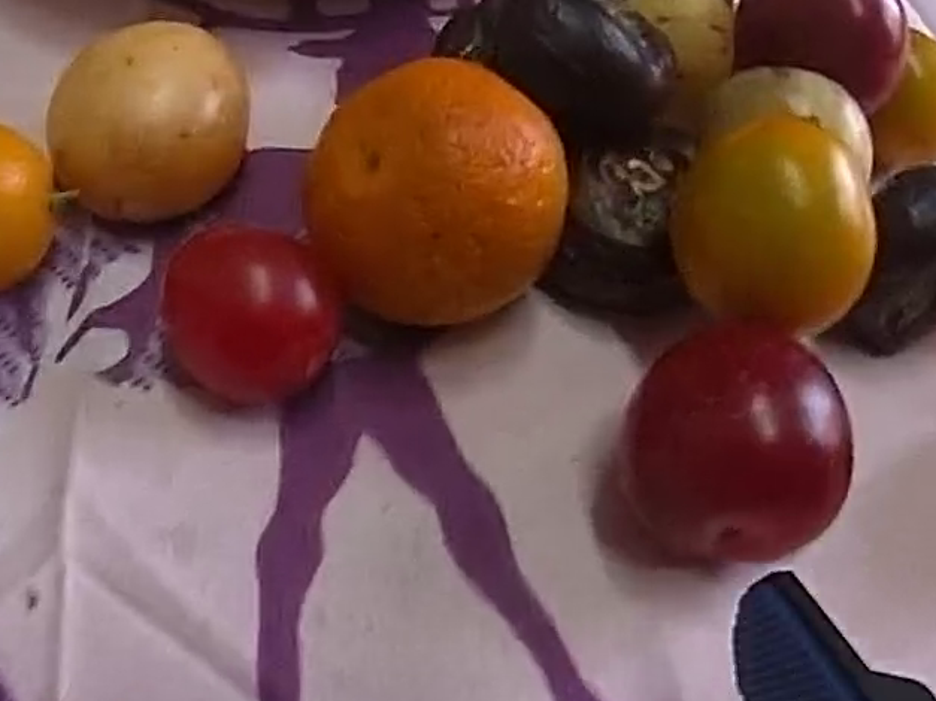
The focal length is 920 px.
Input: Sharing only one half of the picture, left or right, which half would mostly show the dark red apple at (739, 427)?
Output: right
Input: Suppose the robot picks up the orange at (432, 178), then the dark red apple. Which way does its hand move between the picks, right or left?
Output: right
